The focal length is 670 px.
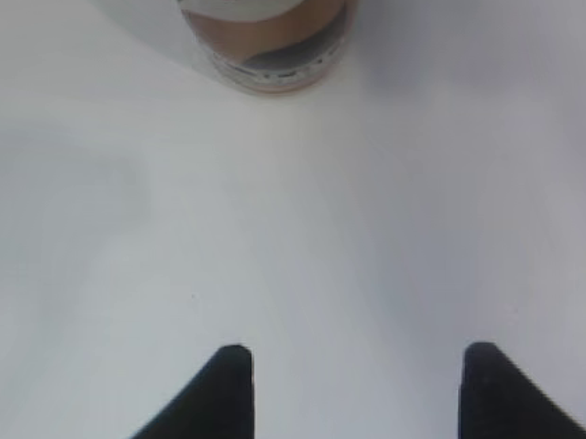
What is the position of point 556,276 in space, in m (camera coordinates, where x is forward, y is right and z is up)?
(0.287, 0.116, -0.025)

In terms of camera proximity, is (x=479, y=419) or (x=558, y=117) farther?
(x=558, y=117)

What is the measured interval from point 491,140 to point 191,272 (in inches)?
5.57

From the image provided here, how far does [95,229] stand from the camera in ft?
0.950

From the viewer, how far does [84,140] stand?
0.289 metres

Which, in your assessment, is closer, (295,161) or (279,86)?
(279,86)

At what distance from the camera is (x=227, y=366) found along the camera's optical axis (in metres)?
0.109

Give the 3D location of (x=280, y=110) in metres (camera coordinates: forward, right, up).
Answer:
(0.287, -0.005, 0.047)

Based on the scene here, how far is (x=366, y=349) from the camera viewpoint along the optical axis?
289mm

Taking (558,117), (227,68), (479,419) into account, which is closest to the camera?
(479,419)

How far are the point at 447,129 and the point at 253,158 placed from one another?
85 millimetres

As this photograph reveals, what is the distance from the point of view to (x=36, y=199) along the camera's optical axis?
0.289m

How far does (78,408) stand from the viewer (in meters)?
0.291

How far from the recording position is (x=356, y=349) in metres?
0.289

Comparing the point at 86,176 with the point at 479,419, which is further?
the point at 86,176

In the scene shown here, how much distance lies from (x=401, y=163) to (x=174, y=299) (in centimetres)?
11.3

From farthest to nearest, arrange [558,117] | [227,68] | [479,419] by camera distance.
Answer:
[558,117]
[227,68]
[479,419]

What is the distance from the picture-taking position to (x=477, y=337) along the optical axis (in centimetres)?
28.8

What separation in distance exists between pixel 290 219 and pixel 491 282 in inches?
3.62

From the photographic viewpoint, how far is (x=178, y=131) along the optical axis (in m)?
0.288

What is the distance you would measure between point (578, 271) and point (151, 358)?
18.8cm

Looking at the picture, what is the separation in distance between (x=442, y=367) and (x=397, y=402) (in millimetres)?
25

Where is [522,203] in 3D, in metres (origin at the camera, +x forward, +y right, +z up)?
(0.286, 0.100, 0.007)
